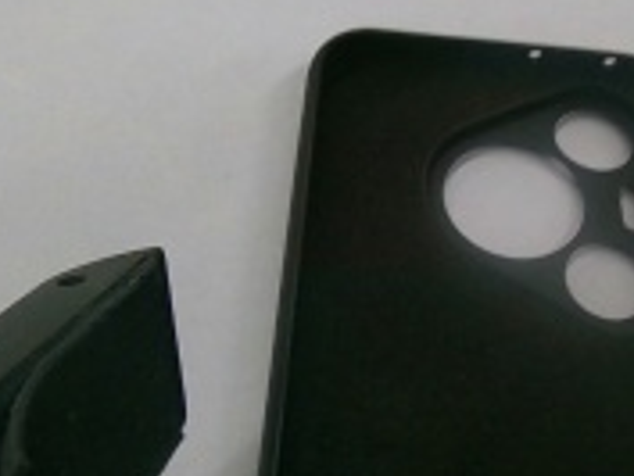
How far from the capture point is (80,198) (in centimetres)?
15.3

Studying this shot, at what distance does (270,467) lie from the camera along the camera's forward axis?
0.121 metres

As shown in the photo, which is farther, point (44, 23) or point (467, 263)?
point (44, 23)

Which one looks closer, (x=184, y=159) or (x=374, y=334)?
(x=374, y=334)

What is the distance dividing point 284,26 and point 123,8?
0.034 m

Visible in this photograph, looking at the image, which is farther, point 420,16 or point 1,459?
point 420,16

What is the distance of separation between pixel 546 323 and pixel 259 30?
9.2 centimetres

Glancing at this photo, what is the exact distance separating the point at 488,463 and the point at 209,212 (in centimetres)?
6.9

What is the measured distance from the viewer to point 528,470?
0.120 metres

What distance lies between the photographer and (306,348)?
5.22 inches

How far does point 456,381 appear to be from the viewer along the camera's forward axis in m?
0.129

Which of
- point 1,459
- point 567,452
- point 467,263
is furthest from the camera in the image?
point 467,263

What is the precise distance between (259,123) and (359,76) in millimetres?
23

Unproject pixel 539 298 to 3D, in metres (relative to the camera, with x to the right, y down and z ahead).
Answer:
(0.041, 0.011, 0.138)

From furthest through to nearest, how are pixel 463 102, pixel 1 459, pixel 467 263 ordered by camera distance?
pixel 463 102 > pixel 467 263 > pixel 1 459

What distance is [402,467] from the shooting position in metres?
0.121

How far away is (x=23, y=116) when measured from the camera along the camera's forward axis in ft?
0.539

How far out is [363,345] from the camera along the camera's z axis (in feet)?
0.436

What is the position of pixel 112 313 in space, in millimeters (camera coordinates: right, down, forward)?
(-19, 7, 80)

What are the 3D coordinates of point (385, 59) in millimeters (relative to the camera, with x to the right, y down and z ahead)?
(15, -39, 169)

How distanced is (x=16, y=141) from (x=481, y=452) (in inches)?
4.11

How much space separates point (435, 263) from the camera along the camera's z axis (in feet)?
0.466

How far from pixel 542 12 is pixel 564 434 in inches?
4.30
